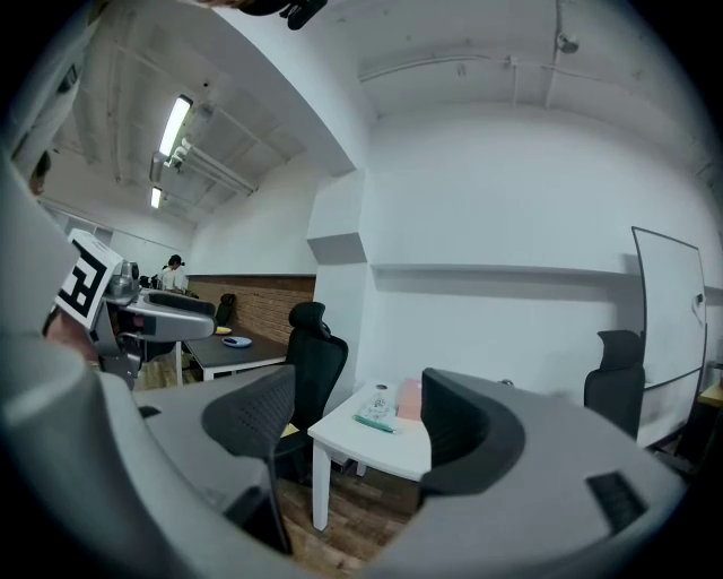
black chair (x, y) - x=322, y=361
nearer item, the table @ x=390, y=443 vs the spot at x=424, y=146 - The table @ x=390, y=443
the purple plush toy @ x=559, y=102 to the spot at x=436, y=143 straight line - Not in this picture
